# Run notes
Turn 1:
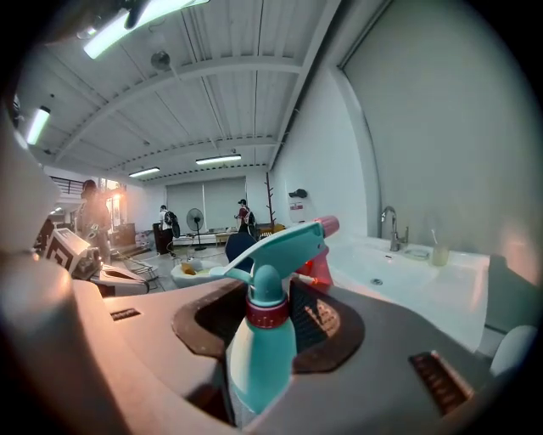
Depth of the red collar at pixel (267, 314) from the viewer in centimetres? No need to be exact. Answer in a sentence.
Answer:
Along the camera's viewing axis, the red collar at pixel (267, 314) is 8 centimetres out.
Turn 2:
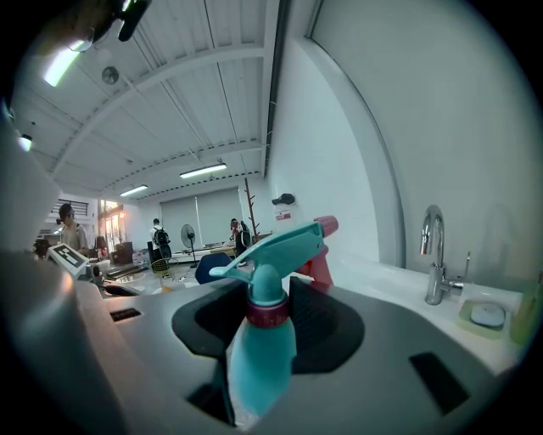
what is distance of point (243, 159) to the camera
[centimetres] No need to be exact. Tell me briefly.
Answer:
The z-distance from the camera to point (243, 159) is 345 centimetres.
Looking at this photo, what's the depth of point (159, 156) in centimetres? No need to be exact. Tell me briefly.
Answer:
The range from the camera to point (159, 156) is 225 centimetres.
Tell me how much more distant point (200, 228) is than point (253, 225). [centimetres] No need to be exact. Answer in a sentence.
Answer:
The depth offset of point (200, 228) relative to point (253, 225) is 272 centimetres.
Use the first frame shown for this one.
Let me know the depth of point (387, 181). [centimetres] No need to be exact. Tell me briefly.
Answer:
From the lens, point (387, 181) is about 75 centimetres away.
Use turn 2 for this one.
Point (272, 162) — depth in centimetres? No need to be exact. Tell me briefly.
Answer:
The camera's distance to point (272, 162) comes out to 283 centimetres.
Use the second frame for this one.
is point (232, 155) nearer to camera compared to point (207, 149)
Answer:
No
